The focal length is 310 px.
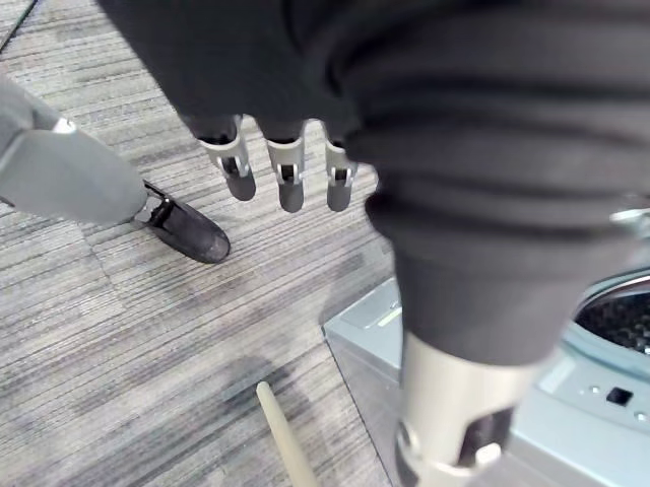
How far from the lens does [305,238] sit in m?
0.587

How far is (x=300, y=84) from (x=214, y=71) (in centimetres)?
1.7

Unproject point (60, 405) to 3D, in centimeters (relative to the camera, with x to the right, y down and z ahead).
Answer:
(-39.2, 21.6, 44.1)

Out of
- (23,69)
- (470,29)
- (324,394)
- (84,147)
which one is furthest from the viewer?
(324,394)

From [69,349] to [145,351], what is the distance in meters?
0.097

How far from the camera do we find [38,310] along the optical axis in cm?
43.0

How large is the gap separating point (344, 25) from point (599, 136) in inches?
1.42

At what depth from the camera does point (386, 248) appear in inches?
26.34

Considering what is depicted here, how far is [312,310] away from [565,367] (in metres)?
0.406

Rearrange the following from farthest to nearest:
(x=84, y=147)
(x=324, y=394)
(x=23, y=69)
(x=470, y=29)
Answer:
(x=324, y=394) → (x=23, y=69) → (x=84, y=147) → (x=470, y=29)

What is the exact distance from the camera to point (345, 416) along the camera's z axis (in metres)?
0.648

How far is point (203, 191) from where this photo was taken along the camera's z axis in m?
0.509

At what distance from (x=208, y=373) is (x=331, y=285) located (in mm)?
267

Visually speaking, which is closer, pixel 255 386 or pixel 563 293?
pixel 563 293

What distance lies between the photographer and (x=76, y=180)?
22.2 centimetres

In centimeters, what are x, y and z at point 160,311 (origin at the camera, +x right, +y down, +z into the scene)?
(-27.4, 9.1, 49.0)

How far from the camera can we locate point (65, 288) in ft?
1.449

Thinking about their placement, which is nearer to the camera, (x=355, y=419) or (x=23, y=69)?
(x=23, y=69)

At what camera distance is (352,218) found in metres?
0.629

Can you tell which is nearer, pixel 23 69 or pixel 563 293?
pixel 563 293

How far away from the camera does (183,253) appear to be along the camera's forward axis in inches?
19.06

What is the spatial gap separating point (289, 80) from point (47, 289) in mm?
549

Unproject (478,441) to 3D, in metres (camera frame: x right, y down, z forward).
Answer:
(0.025, 0.032, 0.052)
